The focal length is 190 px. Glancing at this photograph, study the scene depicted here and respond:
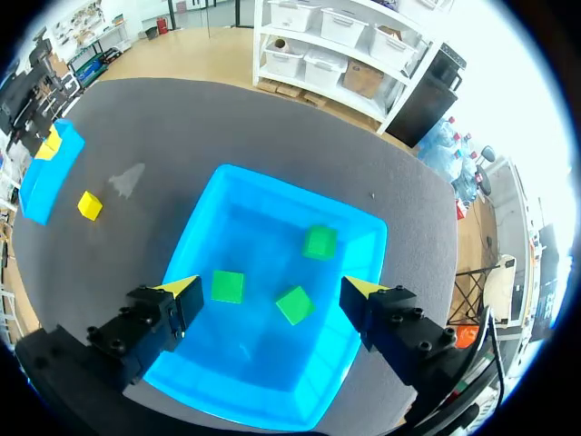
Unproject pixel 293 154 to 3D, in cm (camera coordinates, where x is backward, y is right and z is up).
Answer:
(-26.2, 2.0, 8.1)

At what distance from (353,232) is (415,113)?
1446 millimetres

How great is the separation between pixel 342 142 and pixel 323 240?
0.581ft

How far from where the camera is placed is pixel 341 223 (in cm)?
17.6

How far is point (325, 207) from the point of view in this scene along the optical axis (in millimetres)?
160

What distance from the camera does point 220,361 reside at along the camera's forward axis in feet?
0.528

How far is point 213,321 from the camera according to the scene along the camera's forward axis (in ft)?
0.583

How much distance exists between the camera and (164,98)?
294 millimetres

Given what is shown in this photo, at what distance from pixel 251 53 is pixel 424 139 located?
1.956m

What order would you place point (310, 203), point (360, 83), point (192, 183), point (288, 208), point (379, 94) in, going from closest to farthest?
point (310, 203)
point (288, 208)
point (192, 183)
point (360, 83)
point (379, 94)

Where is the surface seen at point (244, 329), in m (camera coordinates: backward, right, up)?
(-0.178, -0.037, -0.126)

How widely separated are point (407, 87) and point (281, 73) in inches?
35.69

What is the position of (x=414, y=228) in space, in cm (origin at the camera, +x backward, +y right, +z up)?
(-24.1, 20.7, -2.5)

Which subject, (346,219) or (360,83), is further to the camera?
(360,83)

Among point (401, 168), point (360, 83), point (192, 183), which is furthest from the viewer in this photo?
point (360, 83)

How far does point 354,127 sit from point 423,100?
122.9 cm

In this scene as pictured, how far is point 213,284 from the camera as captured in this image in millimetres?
160

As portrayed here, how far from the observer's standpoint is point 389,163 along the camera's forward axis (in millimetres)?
275

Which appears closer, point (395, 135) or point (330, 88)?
point (330, 88)

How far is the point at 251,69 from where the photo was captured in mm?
1443

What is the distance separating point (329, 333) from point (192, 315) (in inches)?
5.74

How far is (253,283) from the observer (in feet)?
0.643

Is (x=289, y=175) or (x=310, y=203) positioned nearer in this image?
(x=310, y=203)
